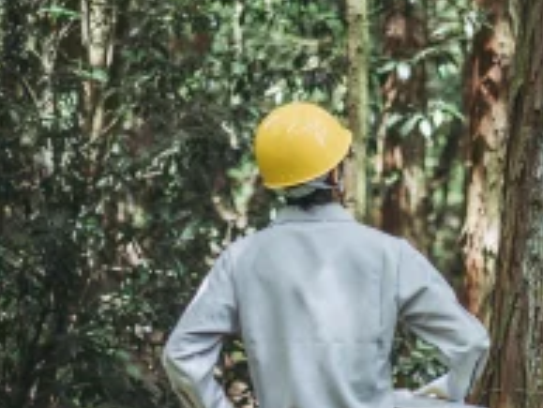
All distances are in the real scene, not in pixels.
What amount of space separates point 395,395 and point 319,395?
193 mm

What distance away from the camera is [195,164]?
764 centimetres

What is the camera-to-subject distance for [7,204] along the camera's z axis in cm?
759

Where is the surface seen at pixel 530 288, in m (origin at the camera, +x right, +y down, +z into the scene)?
(0.66, 0.22, 4.96)

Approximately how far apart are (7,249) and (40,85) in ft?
2.13

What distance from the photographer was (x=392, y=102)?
8.35 m

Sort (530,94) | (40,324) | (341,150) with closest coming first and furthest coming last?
(341,150) → (530,94) → (40,324)

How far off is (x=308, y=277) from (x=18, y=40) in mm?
3926

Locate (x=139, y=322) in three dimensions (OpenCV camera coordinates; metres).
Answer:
(-0.51, 0.45, 7.60)

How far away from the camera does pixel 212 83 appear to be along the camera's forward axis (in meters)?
7.84

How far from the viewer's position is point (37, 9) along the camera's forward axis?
7.60m

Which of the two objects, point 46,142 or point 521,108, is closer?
point 521,108

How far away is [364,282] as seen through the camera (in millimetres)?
3875

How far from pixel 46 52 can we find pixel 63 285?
912mm

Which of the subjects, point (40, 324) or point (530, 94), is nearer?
point (530, 94)

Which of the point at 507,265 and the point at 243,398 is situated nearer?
the point at 507,265

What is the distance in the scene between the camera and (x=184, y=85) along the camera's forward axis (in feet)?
25.1

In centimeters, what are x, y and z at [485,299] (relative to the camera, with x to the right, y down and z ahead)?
(78, 35, 710)

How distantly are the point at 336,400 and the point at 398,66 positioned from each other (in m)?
3.63

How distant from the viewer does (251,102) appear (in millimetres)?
7728

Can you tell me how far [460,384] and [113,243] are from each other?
12.7 feet

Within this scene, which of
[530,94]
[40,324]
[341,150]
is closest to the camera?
[341,150]

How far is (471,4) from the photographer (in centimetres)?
762
